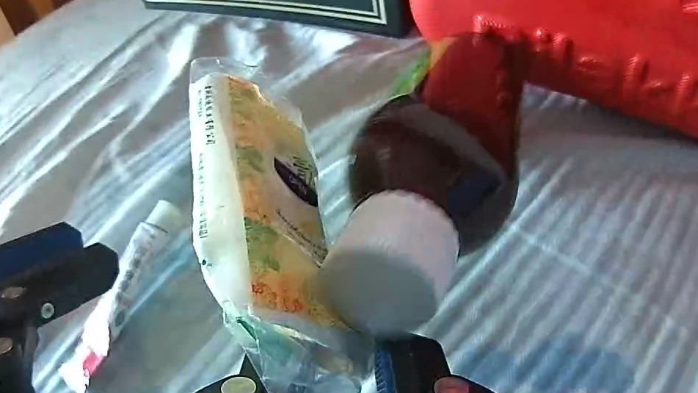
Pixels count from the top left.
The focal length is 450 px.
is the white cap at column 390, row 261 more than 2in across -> nope
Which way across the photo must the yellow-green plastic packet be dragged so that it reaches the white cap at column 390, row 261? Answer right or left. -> right
